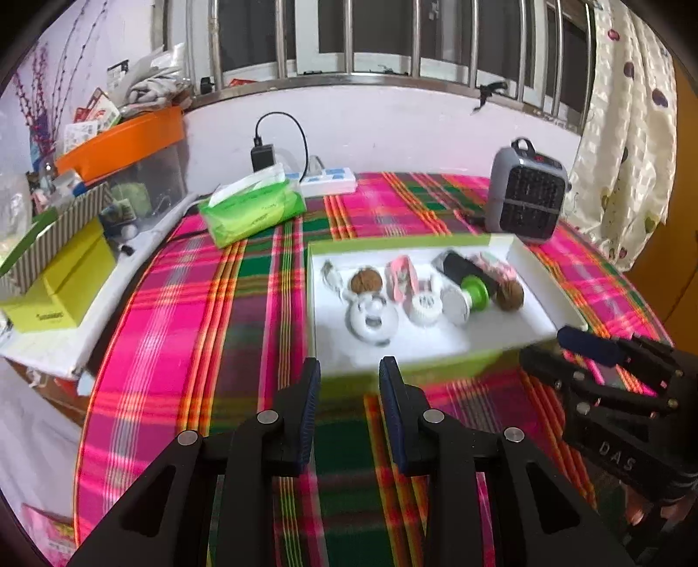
More than 100 mm between the camera and the plaid tablecloth near <196, 305>? -> yep
In terms of distance from the camera, does pixel <276, 442> exceed pixel <347, 380>? -> nope
What depth does the camera see pixel <411, 255> at? -> 276 mm
What depth would a depth sensor at the camera report for pixel <239, 120>? -> 443 mm
Find the distance between pixel <321, 77> and the camera. -> 406 mm
